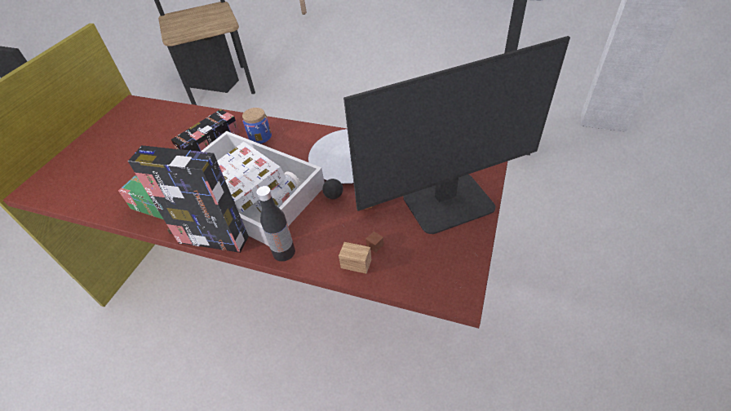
From the lens, the block at (355, 257) is about 1.06 m away.
The box at (206, 131) sits 1.42 m from the camera.
Of the two, pixel (434, 178) and pixel (582, 311), the one nearest the camera is pixel (434, 178).
In terms of distance to the camera, between pixel (247, 123) and pixel (395, 181) the larger belongs to pixel (247, 123).
The camera is separated from pixel (76, 252) by 1.65 m.
The actual distance between the block at (355, 257) and the monitor at (450, 132) is close to 0.38 m.
